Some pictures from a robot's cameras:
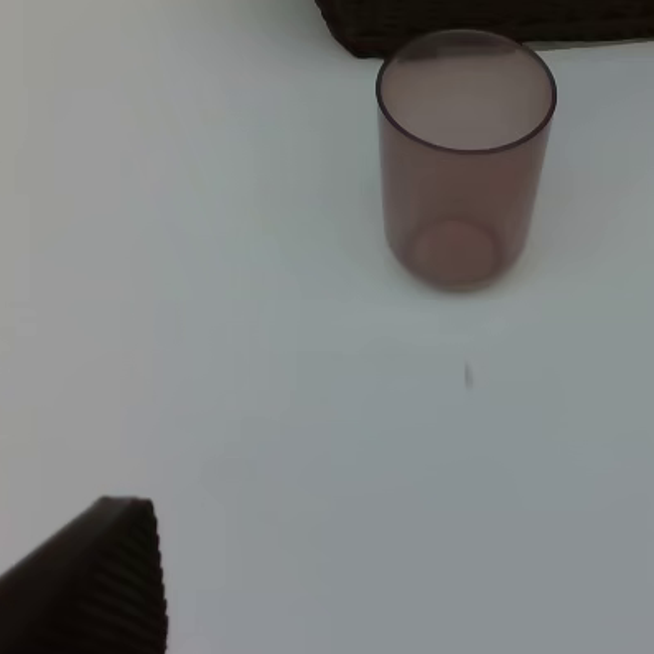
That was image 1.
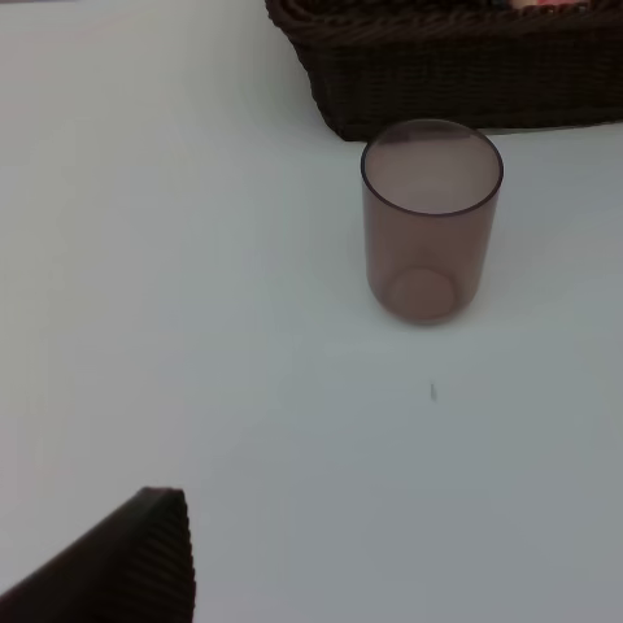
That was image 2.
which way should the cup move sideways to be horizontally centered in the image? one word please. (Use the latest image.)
left
